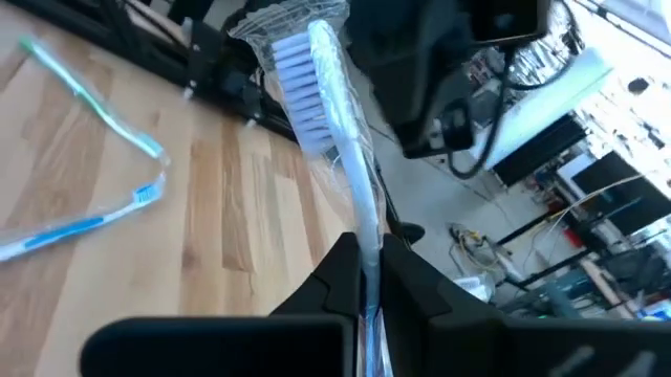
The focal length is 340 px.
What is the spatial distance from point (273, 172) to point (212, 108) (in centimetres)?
13.6

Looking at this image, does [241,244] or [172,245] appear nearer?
[172,245]

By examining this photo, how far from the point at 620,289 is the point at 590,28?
4.185m

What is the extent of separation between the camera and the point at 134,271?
11.80 inches

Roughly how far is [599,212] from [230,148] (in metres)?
3.588

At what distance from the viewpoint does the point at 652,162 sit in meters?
4.646

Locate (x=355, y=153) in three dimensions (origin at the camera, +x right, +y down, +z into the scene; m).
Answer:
(0.006, -0.010, 0.093)

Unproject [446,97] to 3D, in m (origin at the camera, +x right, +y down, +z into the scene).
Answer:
(0.065, -0.054, 0.199)

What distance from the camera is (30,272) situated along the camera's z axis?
0.249 meters

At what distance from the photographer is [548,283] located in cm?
284.3

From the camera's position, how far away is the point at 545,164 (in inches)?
229.46

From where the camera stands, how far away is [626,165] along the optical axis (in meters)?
3.075

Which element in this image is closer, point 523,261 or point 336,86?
point 336,86

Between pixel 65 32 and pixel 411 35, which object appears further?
pixel 65 32

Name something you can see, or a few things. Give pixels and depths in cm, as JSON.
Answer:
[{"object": "wrapped toothbrush", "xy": [333, 115], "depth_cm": 9.2}]

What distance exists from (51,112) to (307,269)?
0.329 m

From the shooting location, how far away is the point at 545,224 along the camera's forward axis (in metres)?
3.486

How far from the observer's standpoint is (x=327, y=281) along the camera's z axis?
7.2 centimetres
